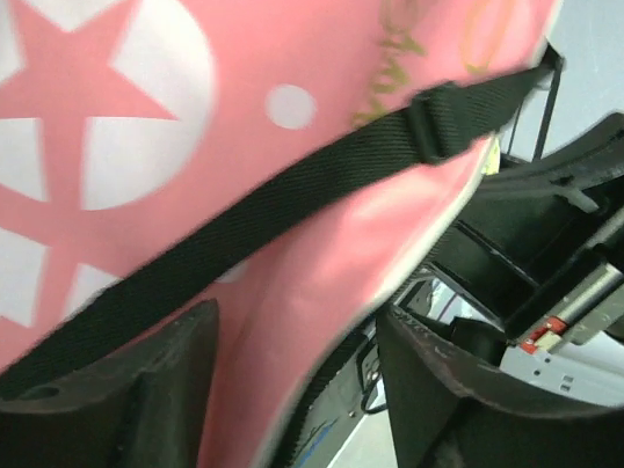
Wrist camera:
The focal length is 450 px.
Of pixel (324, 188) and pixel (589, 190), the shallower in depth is pixel (324, 188).
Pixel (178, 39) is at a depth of 17.0 centimetres.
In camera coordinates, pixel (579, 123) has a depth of 65.7 centimetres.
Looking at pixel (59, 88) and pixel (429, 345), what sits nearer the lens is pixel (429, 345).
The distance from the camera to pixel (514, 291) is 20.4 centimetres.
